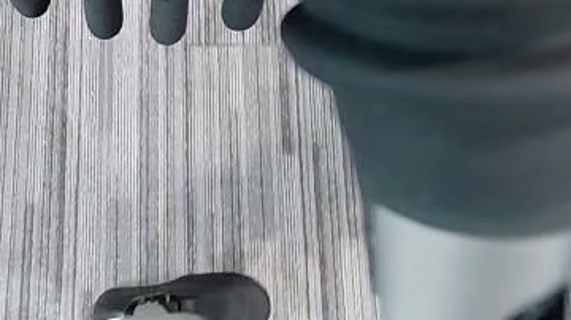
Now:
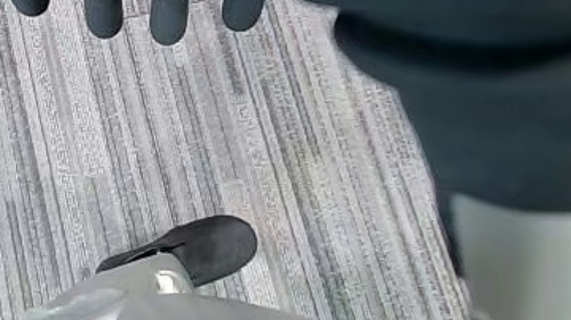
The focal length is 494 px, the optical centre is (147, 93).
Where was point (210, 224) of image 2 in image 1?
[225, 280]
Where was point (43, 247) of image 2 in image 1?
[52, 259]
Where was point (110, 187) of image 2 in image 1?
[132, 215]
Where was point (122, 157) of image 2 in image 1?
[152, 188]
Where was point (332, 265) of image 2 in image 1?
out of view
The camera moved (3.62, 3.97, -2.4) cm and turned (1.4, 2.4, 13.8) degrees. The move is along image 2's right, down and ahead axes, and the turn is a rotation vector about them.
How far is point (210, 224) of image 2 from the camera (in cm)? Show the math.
Match in image 1: (225, 280)
Lens distortion: small
Corrected for the turn = (225, 280) rotated by (-1.4, -2.4, -13.8) degrees = (248, 271)
Parallax in y = 271 − 224 = 47 px
Pixels from centre = 271 − 93 = 178 px
Depth = (focal length × move down − pixels from centre × move ahead) ÷ parallax = (494 × 3.97 − 178 × (-2.4)) ÷ 47 = (1961.18 − (-427.2)) ÷ 47 = 2388.38 ÷ 47 = 50.8 cm
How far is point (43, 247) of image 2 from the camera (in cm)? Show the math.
Match in image 1: (52, 259)
Lens distortion: small
Corrected for the turn = (52, 259) rotated by (-1.4, -2.4, -13.8) degrees = (74, 294)
Parallax in y = 294 − 247 = 47 px
Pixels from centre = 294 − 93 = 201 px
Depth = (focal length × move down − pixels from centre × move ahead) ÷ parallax = (494 × 3.97 − 201 × (-2.4)) ÷ 47 = (1961.18 − (-482.4)) ÷ 47 = 2443.58 ÷ 47 = 52.0 cm
